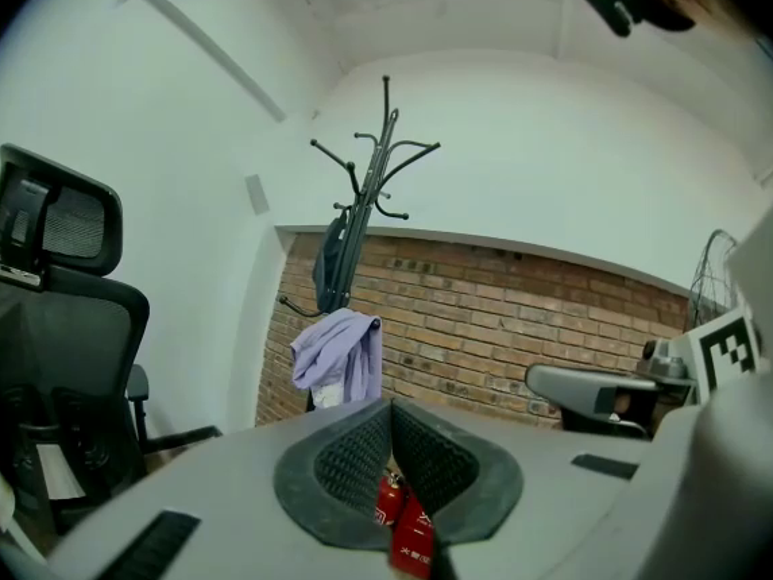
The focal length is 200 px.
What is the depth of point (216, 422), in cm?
92.0
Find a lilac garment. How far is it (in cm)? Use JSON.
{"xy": [337, 350], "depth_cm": 37.8}
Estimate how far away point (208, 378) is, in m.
0.896
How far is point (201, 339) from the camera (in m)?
0.867
